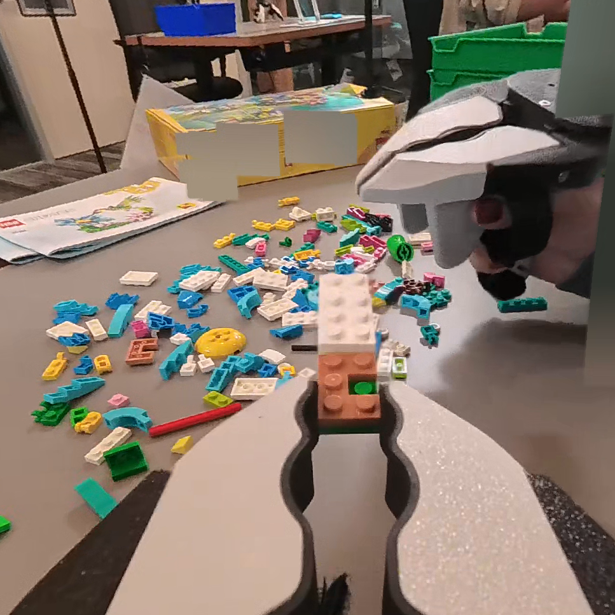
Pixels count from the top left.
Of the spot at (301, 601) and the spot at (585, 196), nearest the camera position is the spot at (301, 601).
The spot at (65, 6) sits 3.11 metres from the camera.
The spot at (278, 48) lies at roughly 2.65 metres from the camera.
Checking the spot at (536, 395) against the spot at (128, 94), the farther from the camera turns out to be the spot at (128, 94).
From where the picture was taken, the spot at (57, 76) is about 4.14 metres away.
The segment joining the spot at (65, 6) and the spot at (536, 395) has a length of 3.45 metres.
